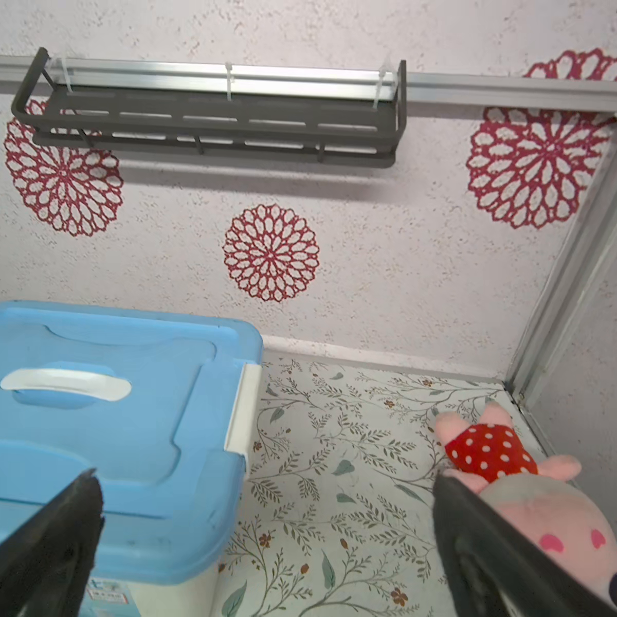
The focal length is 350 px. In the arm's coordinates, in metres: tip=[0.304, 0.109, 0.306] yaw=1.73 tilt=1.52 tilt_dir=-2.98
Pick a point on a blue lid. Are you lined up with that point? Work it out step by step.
Blue lid: at (53, 391)
Where the gripper would land if it went straight down: below the picture
Offset right in the picture: about -0.179 m
Offset up in the picture: about 0.164 m
Picture right, in the arm's axes = (cos(yaw), sin(yaw)) = (cos(1.73), sin(1.73)) = (-0.159, 0.987)
Picture up, in the arm's axes = (-sin(yaw), cos(yaw)) = (-0.987, -0.159)
Move = offset right * picture right + offset up * picture up = -0.179 * (-0.159, 0.987) + 0.164 * (-0.987, -0.159) = (-0.133, -0.203) m
Target = tip + move = (0.304, 0.109) + (-0.133, -0.203) = (0.171, -0.094) m
Length of the move = sqrt((-0.133)^2 + (-0.203)^2) = 0.243 m
Lined up (within 0.02 m)? 0.243 >= 0.02, so no
